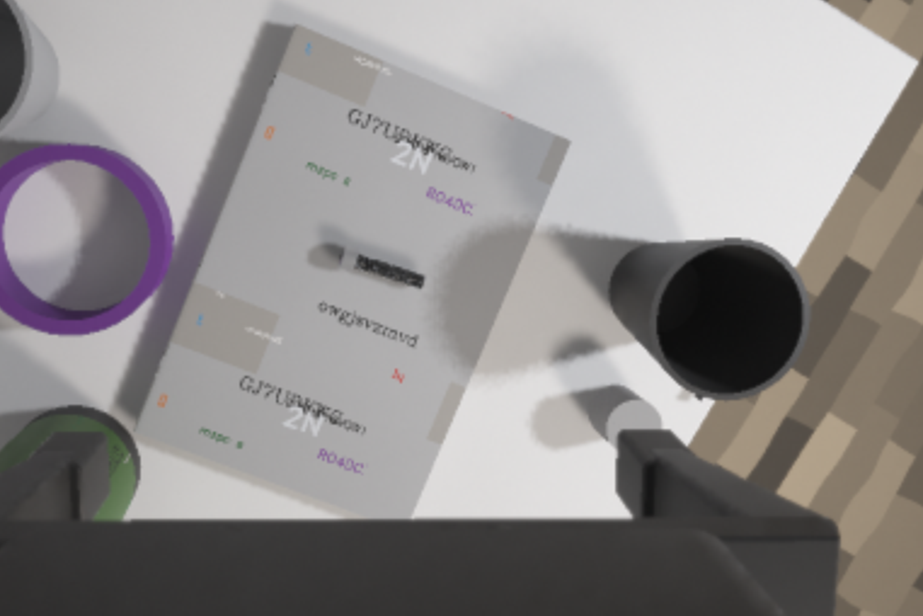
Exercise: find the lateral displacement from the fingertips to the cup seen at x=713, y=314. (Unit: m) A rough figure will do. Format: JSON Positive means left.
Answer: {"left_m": -0.18}
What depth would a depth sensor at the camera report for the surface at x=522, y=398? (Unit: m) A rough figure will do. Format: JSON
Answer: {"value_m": 0.44}
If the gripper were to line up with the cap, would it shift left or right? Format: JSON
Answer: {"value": "right"}
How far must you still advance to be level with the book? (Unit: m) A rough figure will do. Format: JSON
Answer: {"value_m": 0.25}
